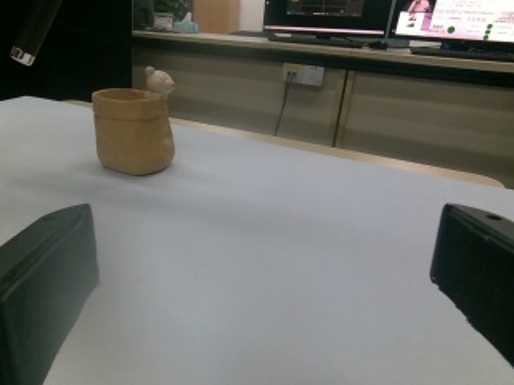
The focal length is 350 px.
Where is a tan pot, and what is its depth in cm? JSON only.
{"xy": [134, 138], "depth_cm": 35.1}
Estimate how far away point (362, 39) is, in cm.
160.8
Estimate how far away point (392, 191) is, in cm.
36.5
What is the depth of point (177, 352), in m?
0.180
